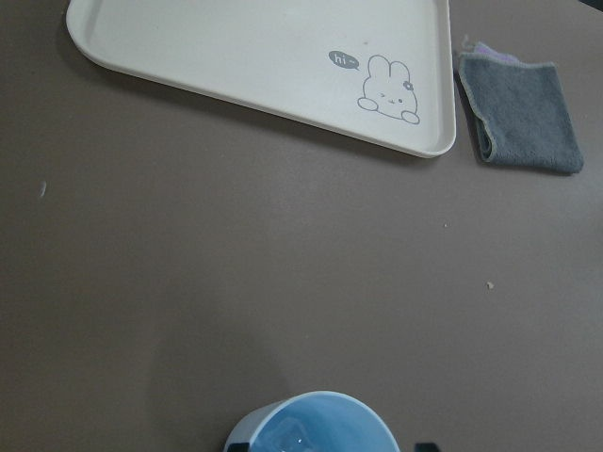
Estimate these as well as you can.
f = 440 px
**Question:** Identify the one closer to the camera: the spot at 339,359 or the spot at 143,389.
**Answer:** The spot at 143,389

**Question:** how far away is the spot at 294,237 from the camera in this shot
**Answer:** 0.30 m

**Question:** depth from camera for the spot at 392,429
**Answer:** 0.28 m

